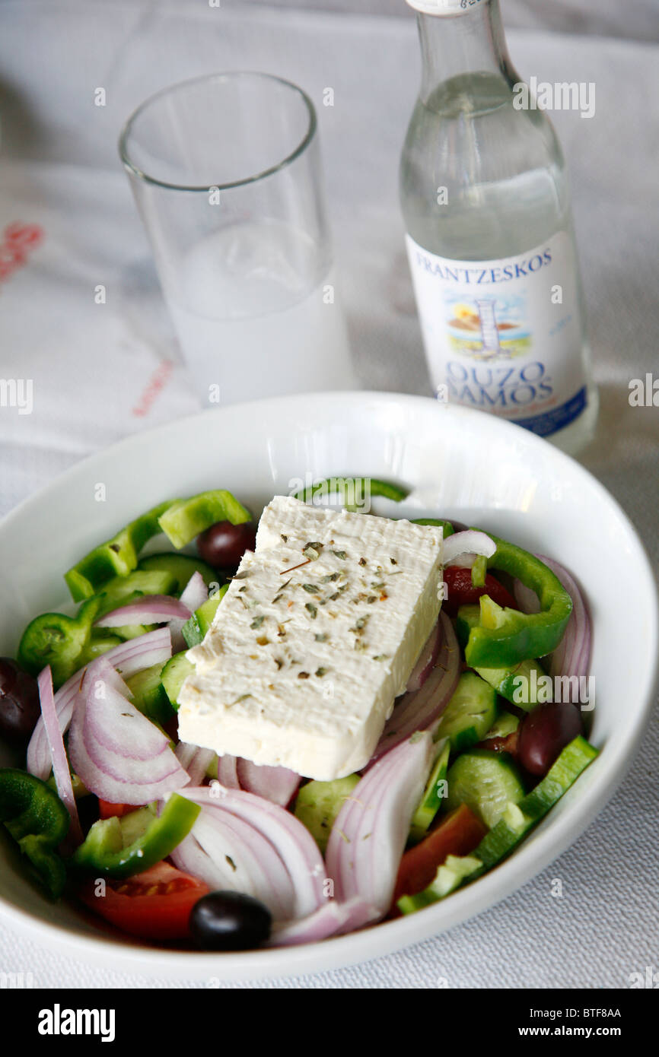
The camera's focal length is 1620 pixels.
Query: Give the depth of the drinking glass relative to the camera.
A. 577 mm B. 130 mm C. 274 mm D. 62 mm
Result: A
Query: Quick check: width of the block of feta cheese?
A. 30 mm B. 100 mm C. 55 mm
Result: C
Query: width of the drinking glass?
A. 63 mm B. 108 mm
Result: A
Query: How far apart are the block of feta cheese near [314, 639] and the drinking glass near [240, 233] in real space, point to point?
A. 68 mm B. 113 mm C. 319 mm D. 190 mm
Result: D
